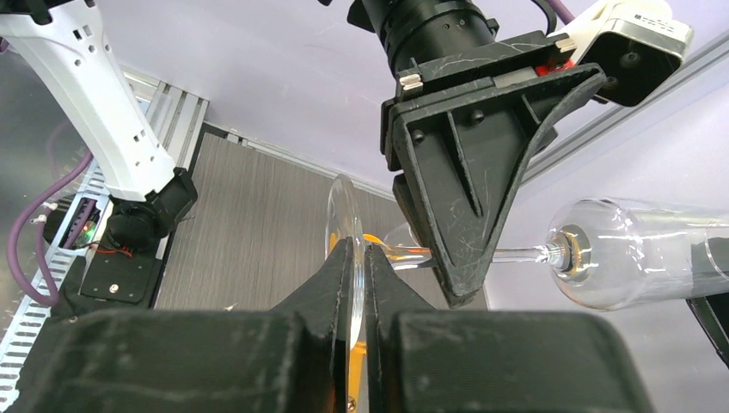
- depth from camera for the point at (248, 106)
- 29.0 inches
- how far away is the point at (43, 272) from the camera in this shot
- 17.6 inches
- camera to the point at (386, 172) distance pls
- 36.2 inches
- Camera distance of the point at (340, 54)?
- 25.7 inches
- Does the point at (111, 188) lie beyond 7.5 inches of the camera?
- Yes
- Find the distance between the point at (659, 158) and the camera.
- 27.6 inches
- Find the depth of the point at (512, 238).
- 36.4 inches
- Q: distance between the point at (659, 158) and the point at (386, 172)?
- 21.9 inches
